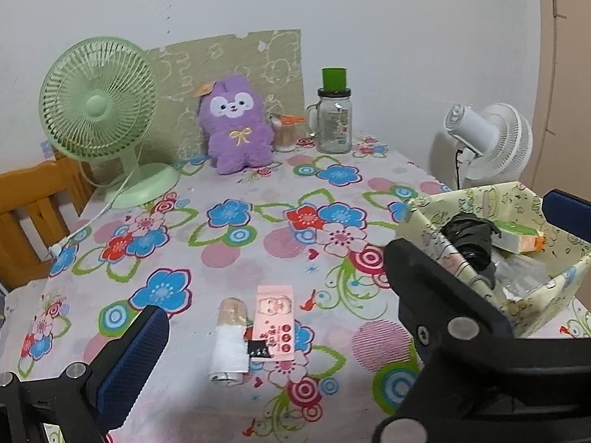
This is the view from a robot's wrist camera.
Input: Ignoring how they appear in the image, which is smaller: the purple plush toy or the pink packet? Answer in JSON.
Output: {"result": "pink packet"}
Input: Against the green desk fan at (100, 110), is the purple plush toy nearer to or farther from the camera? Reply closer or farther. Answer in JSON.
Output: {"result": "farther"}
Input: If the green desk fan at (100, 110) were picked up and set down at the pink packet, which way would it have moved across the image: left or right? Answer in JSON.
Output: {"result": "right"}
Input: For the purple plush toy to end up at the green lid, does it shift right or left? Answer in JSON.
Output: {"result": "right"}
Input: hey, in this photo is the purple plush toy on the left or right side of the white fan at (489, 144)? Answer in JSON.
Output: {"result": "left"}
Input: To bring the white fan at (489, 144) over to the pink packet, does the robot need to move it down or up in the image? Answer in JSON.
Output: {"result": "down"}
Input: Given the pink packet, is the green desk fan at (100, 110) down or up from it in the picture? Answer in JSON.
Output: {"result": "up"}
Input: Tell me whether the green lid needs to go down or up in the image to reach the pink packet. Answer in JSON.
Output: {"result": "down"}
